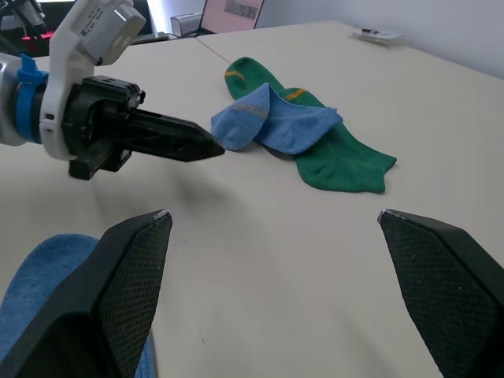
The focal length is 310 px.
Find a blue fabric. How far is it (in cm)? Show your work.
Pixel: (261, 117)
Edge pixels: (217, 114), (338, 123)
Size in pixels = sqrt((338 - 217)^2 + (123 - 114)^2) = 121 px
Actual size ≈ 14.1 cm
Depth = focal length * actual size / size in pixels = 310 * 14.1 / 121 = 36.1 cm
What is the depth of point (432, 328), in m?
0.07
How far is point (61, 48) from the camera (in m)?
0.20
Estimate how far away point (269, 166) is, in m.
0.35
